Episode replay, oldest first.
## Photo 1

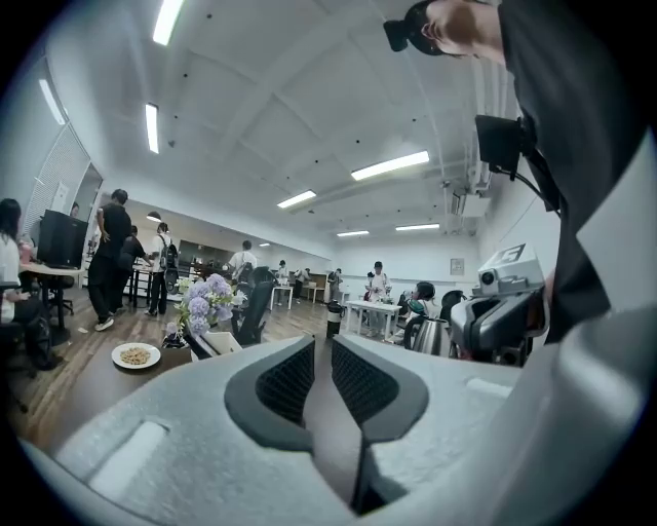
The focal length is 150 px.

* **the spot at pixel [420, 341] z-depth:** 0.51 metres.
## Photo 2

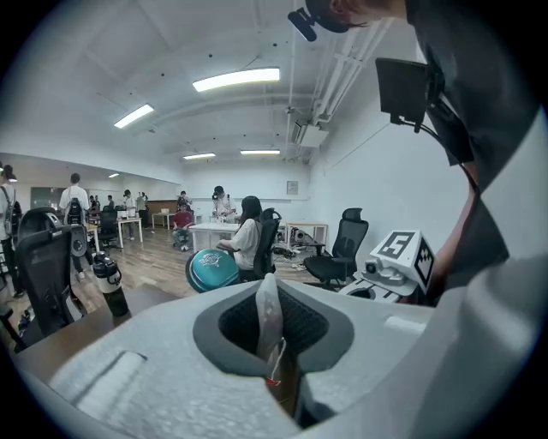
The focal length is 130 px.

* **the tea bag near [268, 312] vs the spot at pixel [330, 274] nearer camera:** The tea bag near [268, 312].
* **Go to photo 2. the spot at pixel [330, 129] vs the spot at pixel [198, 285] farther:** The spot at pixel [330, 129].
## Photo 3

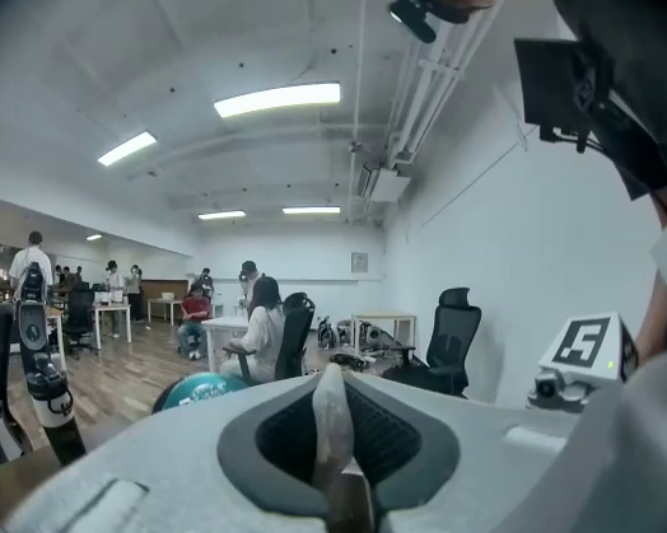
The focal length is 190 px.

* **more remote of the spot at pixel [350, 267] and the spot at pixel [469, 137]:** The spot at pixel [350, 267].
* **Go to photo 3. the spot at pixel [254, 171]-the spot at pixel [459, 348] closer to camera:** The spot at pixel [459, 348].
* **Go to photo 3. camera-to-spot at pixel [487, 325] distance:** 1.33 metres.
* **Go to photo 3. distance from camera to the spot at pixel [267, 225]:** 5.12 metres.
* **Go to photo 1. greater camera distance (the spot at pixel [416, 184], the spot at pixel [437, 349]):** The spot at pixel [416, 184].
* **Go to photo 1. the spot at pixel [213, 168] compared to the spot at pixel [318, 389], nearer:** The spot at pixel [318, 389].
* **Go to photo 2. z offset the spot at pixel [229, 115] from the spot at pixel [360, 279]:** 2.54 metres.
